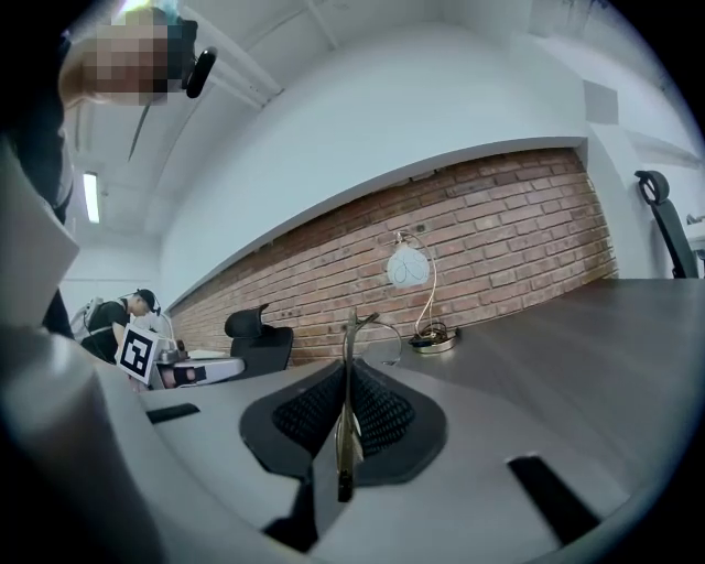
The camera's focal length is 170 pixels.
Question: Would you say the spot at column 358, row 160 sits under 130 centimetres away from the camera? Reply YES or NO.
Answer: YES

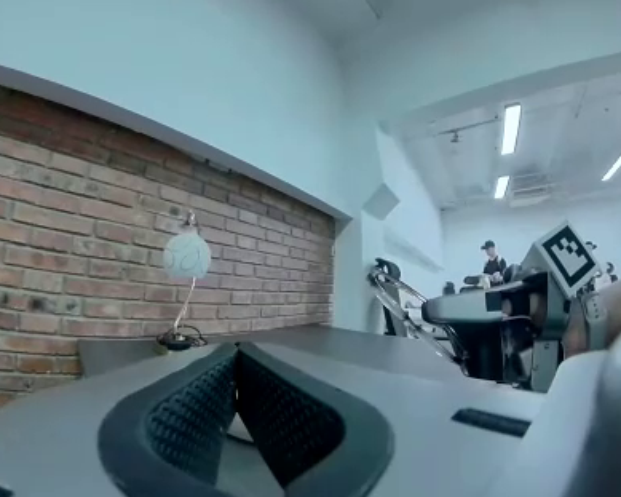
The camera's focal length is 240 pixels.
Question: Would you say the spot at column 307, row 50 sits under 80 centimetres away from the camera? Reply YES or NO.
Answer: NO

